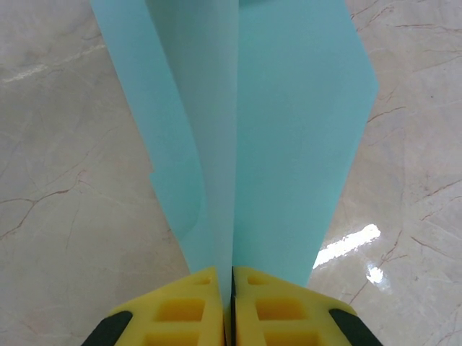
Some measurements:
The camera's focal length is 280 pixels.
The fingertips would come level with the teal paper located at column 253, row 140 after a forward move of 3.4 cm.
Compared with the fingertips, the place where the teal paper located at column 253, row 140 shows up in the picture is higher.
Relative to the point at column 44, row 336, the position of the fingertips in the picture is higher.
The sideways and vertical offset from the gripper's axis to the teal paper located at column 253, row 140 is 0.9 cm right and 3.7 cm up.
